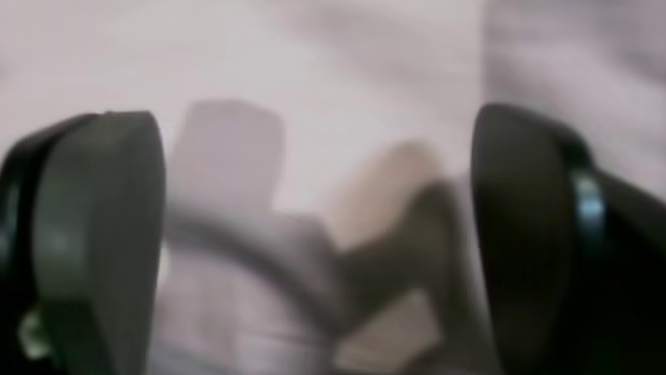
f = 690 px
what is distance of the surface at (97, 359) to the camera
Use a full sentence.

Looking through the camera, the surface at (97, 359) is about 8.5 centimeters away.

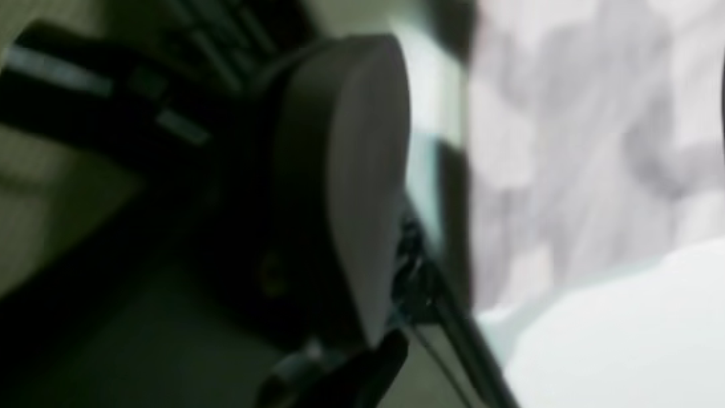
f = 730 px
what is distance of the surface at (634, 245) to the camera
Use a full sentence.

Looking through the camera, the surface at (634, 245) is about 16.7 centimeters away.

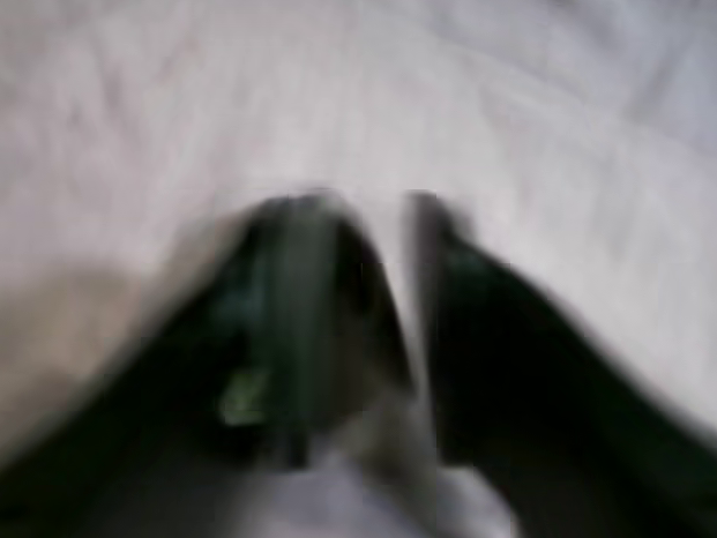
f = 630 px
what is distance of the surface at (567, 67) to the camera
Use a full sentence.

Looking through the camera, the surface at (567, 67) is about 21.2 centimeters away.

